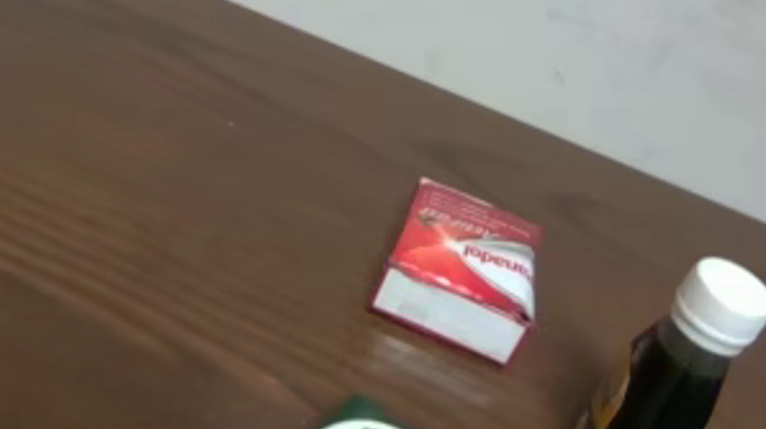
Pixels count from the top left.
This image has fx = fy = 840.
(1) Reading the image line by line, starting at the top like a page of text, which of the dark bottle seen at (636, 427) or the white cap seen at (723, 299) comes later?
Solution: the dark bottle
(2) Which would hide a larger part of the camera image when carried close to the lens, the white cap seen at (723, 299) or the red box seen at (453, 291)?
Solution: the red box
(3) Would the white cap seen at (723, 299) appear on the right or left if this photo were shown mirrored?
Solution: left
(4) Which would be harder to squeeze onto a nearly full shelf, the white cap seen at (723, 299) or the red box seen at (453, 291)?
Solution: the red box
(5) If you swept your eyes up from the bottom edge of the picture, which of the white cap seen at (723, 299) or the dark bottle seen at (636, 427) would you come to first?
Solution: the dark bottle
